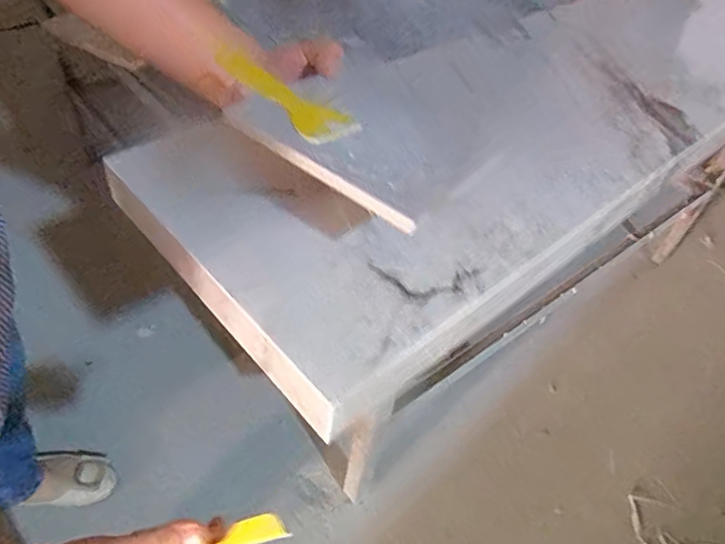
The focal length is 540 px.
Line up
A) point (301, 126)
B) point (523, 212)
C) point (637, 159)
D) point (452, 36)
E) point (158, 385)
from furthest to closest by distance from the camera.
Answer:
point (158, 385), point (452, 36), point (637, 159), point (523, 212), point (301, 126)

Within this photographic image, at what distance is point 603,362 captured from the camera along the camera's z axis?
135.5 cm

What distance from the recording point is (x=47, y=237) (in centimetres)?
136.7

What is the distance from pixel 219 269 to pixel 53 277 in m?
1.183

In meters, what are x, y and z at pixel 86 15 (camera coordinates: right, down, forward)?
(-0.221, -0.205, 0.422)

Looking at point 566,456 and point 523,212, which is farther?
point 566,456

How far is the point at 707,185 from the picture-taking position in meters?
1.449

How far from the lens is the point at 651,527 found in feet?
3.567

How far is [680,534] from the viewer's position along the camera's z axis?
108.3cm

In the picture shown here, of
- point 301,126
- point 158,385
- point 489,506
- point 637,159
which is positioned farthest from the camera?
point 158,385

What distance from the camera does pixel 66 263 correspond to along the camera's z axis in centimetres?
135.3

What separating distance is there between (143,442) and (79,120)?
910 millimetres

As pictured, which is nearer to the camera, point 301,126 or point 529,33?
point 301,126

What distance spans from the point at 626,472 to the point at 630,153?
89.5 cm

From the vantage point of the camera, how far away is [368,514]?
3.411 feet

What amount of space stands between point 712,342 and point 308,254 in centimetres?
143.9

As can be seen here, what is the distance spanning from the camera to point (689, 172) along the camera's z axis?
1.470 m

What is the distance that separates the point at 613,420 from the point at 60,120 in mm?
1593

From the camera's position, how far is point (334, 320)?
1.095 feet

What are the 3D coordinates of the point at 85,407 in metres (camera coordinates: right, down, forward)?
(-0.606, 0.297, 1.156)

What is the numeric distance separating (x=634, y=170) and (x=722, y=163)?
47.03 inches

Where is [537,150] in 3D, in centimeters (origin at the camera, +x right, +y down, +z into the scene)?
(15.4, -10.8, 49.0)

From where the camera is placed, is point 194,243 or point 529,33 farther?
point 529,33
